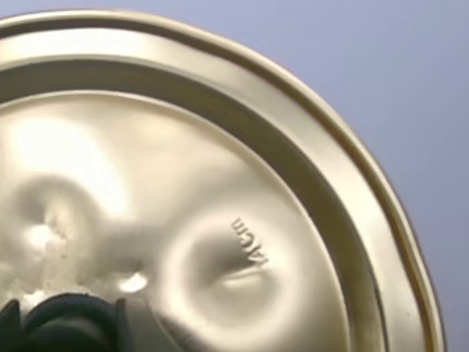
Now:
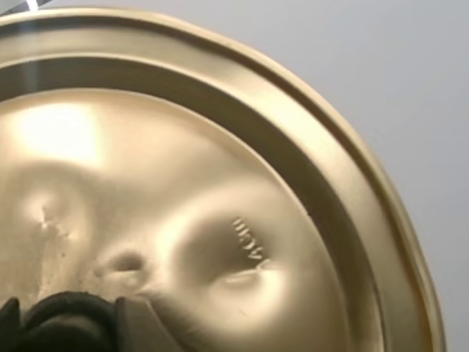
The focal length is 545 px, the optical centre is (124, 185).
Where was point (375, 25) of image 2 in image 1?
out of view
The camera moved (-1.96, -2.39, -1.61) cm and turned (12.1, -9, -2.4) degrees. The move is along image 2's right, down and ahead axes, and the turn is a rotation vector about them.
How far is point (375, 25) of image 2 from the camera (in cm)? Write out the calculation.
Match in image 1: out of view, so can't triangulate
Depth by eye: about 33.5 cm
